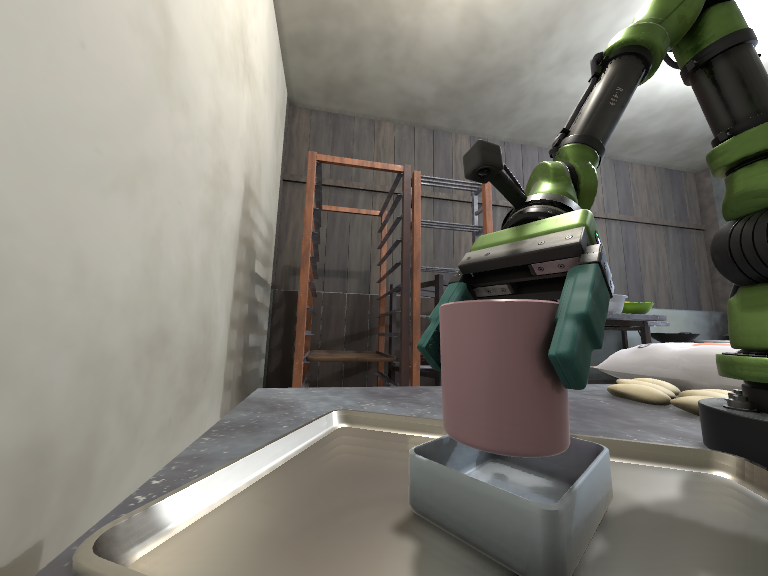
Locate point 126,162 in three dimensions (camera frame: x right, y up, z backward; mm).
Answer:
(-542, 264, -616)

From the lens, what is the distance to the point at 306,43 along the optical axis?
210.8 cm

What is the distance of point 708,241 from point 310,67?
4.71m

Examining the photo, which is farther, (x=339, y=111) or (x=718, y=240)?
(x=339, y=111)

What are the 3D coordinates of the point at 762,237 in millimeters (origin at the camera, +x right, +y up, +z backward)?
(381, 51, -295)

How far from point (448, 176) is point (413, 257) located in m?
1.80

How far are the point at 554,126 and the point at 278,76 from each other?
8.394 ft

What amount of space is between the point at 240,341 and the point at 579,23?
2.91 m

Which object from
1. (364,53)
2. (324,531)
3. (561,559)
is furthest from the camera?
(364,53)

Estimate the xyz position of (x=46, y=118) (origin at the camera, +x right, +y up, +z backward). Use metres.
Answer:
(-0.508, 0.255, -0.440)

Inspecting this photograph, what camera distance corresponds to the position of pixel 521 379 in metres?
0.16

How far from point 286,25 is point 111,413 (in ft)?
8.10

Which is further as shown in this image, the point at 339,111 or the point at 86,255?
the point at 339,111

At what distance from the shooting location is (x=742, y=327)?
1.009 ft

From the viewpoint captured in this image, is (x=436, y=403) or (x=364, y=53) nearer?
(x=436, y=403)

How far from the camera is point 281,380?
7.199ft

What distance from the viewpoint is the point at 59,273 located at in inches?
18.72

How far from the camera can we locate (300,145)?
2650 mm

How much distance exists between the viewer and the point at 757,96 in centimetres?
30.7

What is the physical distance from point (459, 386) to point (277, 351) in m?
2.25

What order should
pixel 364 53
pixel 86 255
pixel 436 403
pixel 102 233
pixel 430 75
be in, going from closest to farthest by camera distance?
pixel 436 403 < pixel 86 255 < pixel 102 233 < pixel 364 53 < pixel 430 75

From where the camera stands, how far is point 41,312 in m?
0.45

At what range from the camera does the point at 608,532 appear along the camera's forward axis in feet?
0.56
